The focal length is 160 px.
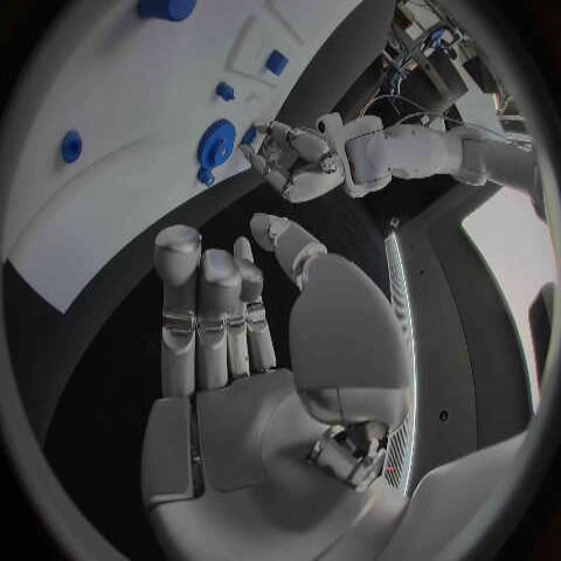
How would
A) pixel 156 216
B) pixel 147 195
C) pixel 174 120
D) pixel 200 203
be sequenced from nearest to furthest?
pixel 174 120 → pixel 147 195 → pixel 156 216 → pixel 200 203

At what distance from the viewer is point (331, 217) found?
4.795 ft

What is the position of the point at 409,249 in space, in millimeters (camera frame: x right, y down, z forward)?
(2255, -399, 2093)

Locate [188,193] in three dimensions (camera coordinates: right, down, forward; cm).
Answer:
(-13.3, -10.4, 20.5)

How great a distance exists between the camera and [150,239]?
0.194m

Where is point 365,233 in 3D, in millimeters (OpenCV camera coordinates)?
(1269, -524, 2012)

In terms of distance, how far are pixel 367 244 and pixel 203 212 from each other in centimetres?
212.6

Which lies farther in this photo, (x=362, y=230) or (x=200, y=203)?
(x=362, y=230)

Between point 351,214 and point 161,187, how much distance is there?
2.155 meters

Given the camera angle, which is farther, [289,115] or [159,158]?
[289,115]

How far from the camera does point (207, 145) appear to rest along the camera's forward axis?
15.4 cm

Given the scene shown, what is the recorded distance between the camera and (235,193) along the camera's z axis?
1.300ft

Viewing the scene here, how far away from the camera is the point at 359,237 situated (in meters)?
1.789

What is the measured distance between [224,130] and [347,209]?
80.81 inches

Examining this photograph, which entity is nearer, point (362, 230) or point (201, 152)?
point (201, 152)

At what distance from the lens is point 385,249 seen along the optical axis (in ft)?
8.299

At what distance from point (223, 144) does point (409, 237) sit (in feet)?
10.437

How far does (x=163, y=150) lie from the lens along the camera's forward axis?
11.3cm

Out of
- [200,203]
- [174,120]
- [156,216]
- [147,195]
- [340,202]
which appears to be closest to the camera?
[174,120]

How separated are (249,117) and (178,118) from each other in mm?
132

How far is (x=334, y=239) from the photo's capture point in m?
1.357

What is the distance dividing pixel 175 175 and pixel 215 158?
5.4 cm

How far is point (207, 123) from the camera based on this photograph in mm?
138
